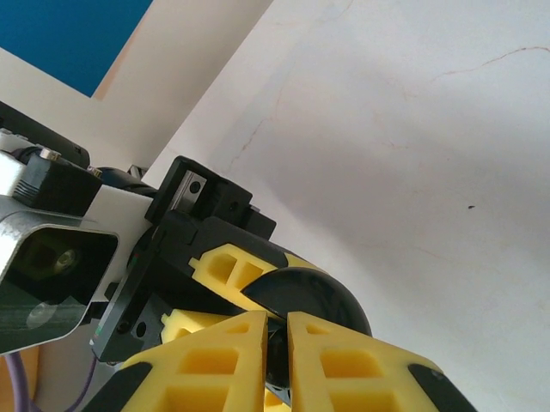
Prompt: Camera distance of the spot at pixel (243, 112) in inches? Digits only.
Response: 18.4

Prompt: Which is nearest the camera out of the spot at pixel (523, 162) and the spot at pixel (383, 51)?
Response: spot at pixel (523, 162)

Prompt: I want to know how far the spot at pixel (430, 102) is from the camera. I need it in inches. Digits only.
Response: 11.1

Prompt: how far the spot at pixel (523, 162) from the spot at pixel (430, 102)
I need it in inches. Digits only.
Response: 3.6

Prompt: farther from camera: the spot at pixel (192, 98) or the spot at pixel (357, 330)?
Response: spot at pixel (192, 98)

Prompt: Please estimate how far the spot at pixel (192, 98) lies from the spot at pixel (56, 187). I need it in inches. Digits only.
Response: 22.5

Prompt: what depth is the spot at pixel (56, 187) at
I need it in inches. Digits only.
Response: 4.0

